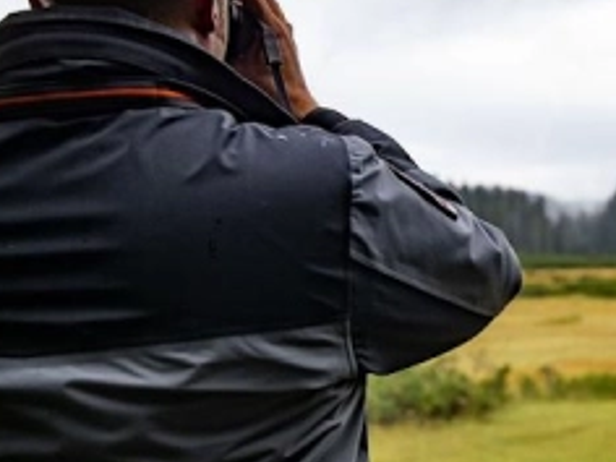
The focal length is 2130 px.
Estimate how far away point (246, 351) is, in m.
1.802
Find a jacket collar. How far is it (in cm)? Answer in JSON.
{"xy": [105, 69], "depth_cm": 181.0}
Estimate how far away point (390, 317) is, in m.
1.844
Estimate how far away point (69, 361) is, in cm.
179.3
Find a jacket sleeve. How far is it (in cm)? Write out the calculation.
Location: (416, 257)
Opposite edges: (364, 123), (447, 348)
Size in the image = sqrt((447 - 364)**2 + (348 - 123)**2) = 240 px
Actual size ~ 20.9 cm
Depth = focal length * actual size / size in the image = 2130 * 20.9 / 240 = 185.5 cm
